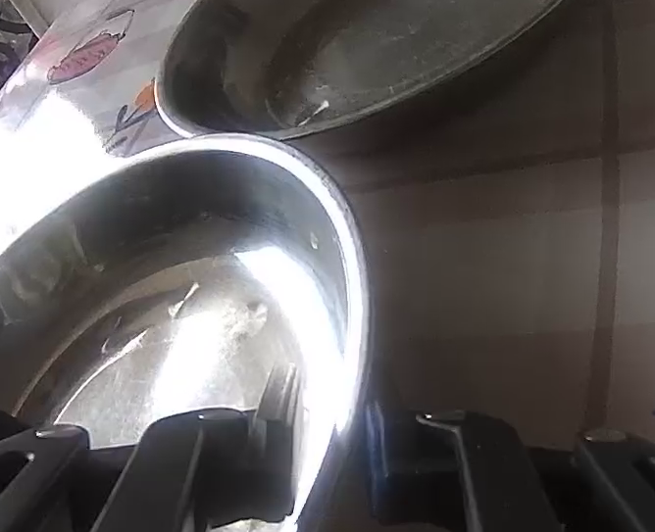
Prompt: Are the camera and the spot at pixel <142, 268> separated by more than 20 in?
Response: Nope.

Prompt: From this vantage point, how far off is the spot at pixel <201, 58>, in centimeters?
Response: Around 29.7 cm.

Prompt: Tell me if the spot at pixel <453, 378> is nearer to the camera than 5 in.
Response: Nope.

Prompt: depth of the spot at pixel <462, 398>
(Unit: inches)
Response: Around 6.6 in.

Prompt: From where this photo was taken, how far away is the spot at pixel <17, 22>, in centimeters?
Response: Around 211.7 cm.

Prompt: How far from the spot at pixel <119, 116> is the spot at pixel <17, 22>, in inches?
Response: Around 82.1 in.

